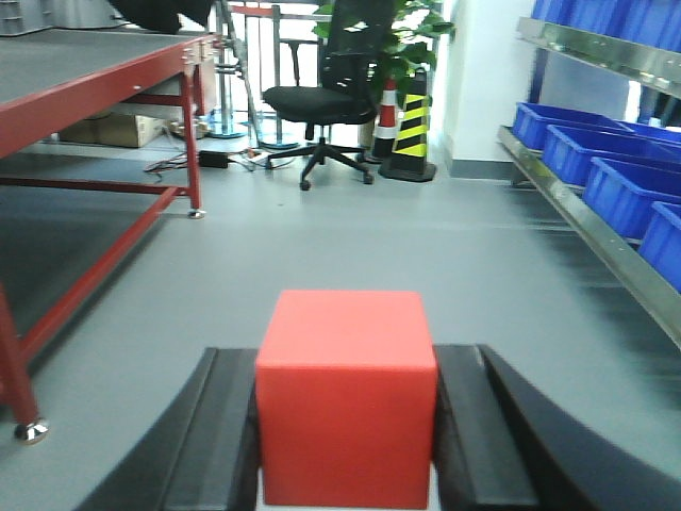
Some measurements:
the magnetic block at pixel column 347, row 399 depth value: 0.09 m
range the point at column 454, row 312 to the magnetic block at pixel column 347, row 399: 1.84 m
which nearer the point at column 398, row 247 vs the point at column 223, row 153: the point at column 398, row 247
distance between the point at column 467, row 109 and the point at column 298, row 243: 1.34 m
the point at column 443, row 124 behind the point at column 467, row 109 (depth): 0.54 m
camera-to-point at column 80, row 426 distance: 1.35 m
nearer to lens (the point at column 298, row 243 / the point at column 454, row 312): the point at column 454, row 312
